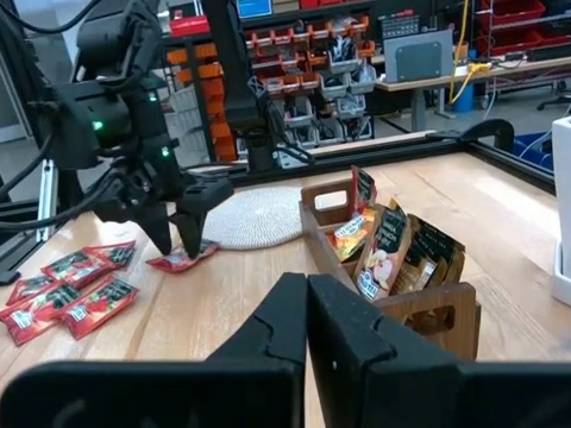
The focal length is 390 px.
Which is at a greater distance from the camera, pixel (566, 20) or pixel (415, 100)?
=> pixel (566, 20)
Depth of pixel (180, 20) from the viewer, in m? A rough figure will do. Digits only.
=> 2.5
From the camera, how far is pixel (154, 192), in m? A rough figure will do. Digits only.
=> 0.4
How much distance separates the camera from pixel (462, 151), in m? A rough figure will do. Digits only.
=> 0.7
For this image, is the camera closer to pixel (535, 109) or not, when compared with pixel (456, 323)? True or false?
=> False
